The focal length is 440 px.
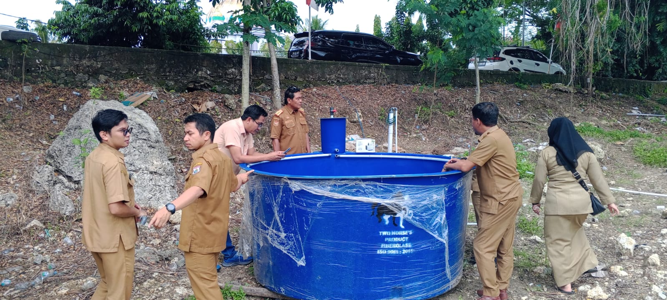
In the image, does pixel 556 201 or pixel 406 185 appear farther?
pixel 556 201

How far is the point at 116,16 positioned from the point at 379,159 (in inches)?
306

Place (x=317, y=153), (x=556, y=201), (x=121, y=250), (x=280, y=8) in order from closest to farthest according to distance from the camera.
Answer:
(x=121, y=250), (x=556, y=201), (x=317, y=153), (x=280, y=8)

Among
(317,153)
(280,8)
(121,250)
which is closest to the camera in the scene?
(121,250)

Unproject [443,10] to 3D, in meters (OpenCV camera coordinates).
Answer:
(2.10, -2.67, 8.50)

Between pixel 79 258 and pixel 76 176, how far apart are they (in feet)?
4.07

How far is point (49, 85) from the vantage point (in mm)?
7223

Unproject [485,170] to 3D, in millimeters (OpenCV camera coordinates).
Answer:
(1148, 156, 3365)

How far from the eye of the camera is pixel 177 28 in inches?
391

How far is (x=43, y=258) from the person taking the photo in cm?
406

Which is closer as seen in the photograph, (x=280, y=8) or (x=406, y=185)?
(x=406, y=185)

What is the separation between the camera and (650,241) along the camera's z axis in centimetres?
447

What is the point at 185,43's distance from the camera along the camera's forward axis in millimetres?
10367

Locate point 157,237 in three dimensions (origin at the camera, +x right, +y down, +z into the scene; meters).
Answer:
(-1.84, 0.92, 4.67)

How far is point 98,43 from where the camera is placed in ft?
32.9

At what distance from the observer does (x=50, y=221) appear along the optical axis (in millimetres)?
4590

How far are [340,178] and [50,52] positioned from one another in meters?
6.57

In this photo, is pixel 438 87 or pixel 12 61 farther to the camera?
pixel 438 87

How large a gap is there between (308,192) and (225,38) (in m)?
15.1

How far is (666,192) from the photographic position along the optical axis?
6.00 meters

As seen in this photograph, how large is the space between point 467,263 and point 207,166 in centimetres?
270

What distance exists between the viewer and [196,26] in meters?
10.3

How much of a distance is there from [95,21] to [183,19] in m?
1.80
